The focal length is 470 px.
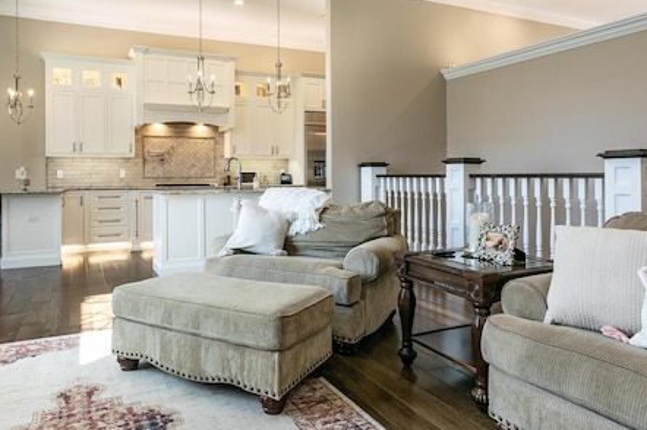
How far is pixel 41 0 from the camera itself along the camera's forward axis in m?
5.94

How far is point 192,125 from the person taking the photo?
7.49 metres

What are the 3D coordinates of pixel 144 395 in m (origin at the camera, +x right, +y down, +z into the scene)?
(-0.84, 0.84, 2.17)

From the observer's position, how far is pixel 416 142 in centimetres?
602

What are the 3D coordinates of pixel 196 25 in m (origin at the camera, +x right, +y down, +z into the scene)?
(-2.01, -3.00, 7.15)

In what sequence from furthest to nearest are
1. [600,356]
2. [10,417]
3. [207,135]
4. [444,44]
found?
[207,135] > [444,44] > [10,417] > [600,356]

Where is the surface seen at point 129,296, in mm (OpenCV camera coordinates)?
(-989, 411, 2339)

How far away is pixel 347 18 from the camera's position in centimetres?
541

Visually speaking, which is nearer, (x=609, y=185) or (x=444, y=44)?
(x=609, y=185)

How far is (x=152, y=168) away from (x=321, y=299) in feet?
19.0

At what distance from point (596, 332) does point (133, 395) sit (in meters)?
1.93

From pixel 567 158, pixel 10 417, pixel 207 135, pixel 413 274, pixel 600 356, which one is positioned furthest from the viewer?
pixel 207 135

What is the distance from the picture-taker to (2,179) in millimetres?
6190

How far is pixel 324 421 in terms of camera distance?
1.99 m

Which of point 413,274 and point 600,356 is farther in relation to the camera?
point 413,274

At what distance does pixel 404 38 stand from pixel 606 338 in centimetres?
493

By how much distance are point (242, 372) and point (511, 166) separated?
4.59 m

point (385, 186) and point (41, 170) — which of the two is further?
point (41, 170)

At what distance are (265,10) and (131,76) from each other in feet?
7.33

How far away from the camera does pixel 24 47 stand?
6191mm

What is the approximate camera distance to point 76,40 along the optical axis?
6.51 m

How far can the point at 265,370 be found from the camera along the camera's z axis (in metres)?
2.03

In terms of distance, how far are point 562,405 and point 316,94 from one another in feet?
22.0
